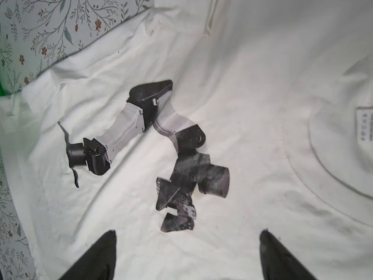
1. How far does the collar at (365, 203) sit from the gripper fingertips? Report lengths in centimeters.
around 18.5 centimeters
